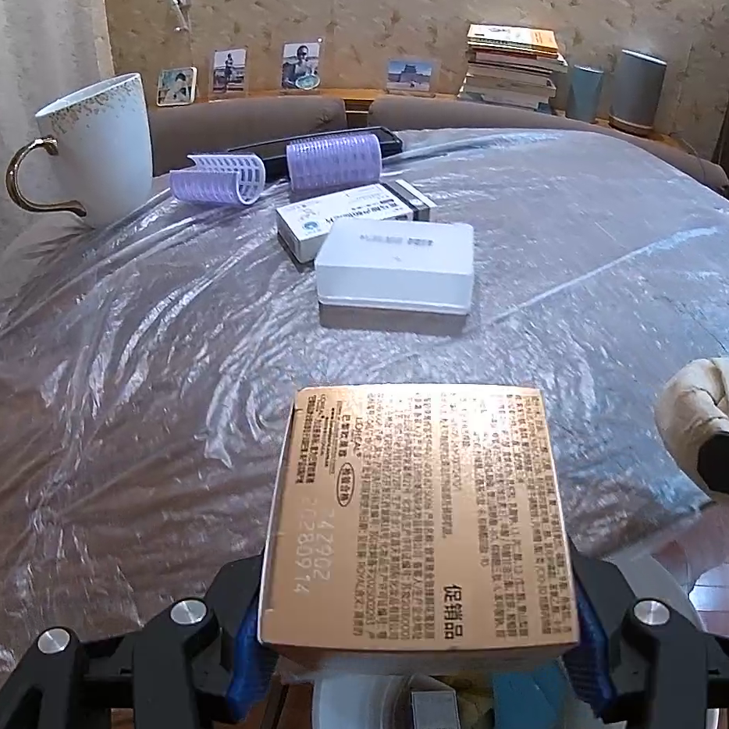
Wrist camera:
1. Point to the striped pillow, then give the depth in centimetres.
Not visible.
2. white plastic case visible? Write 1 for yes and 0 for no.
1
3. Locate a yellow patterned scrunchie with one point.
Yellow patterned scrunchie not found.
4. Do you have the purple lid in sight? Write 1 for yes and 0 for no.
0
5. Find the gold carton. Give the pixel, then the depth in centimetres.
<418, 514>, 8.4 cm
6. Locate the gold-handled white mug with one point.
<98, 147>
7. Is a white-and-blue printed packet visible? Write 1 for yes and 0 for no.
1
